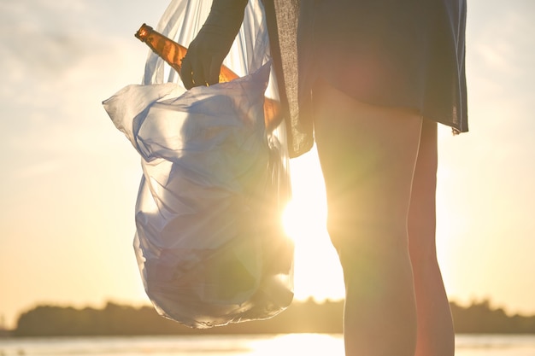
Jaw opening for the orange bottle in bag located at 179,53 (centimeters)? 6.2 cm
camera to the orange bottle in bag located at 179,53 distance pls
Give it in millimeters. 1455 mm
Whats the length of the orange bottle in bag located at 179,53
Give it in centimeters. 24.0 cm
